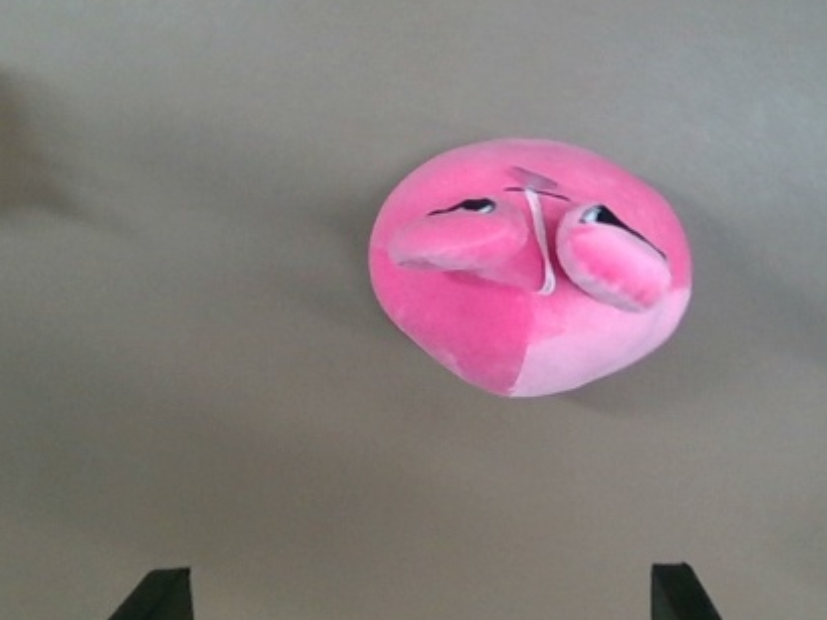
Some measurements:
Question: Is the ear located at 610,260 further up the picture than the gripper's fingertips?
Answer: Yes.

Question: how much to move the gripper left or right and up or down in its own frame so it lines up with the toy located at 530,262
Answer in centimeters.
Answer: It's 4.0 centimeters right and 5.0 centimeters up.

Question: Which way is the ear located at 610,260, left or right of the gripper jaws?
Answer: That's right.

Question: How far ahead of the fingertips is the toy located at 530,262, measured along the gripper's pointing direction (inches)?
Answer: It's 8.7 inches.

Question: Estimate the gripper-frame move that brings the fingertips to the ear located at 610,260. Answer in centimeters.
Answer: Move 7.3 centimeters right, 5.4 centimeters up and 18.5 centimeters forward.

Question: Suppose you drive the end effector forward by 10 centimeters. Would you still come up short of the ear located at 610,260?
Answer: yes

